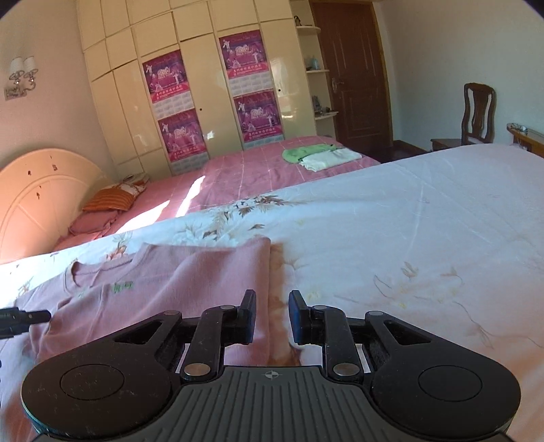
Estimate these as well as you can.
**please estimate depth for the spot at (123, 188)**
Approx. 167 cm.

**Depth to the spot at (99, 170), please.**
Approx. 188 cm.

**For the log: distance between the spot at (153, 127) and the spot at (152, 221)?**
Approx. 141 cm.

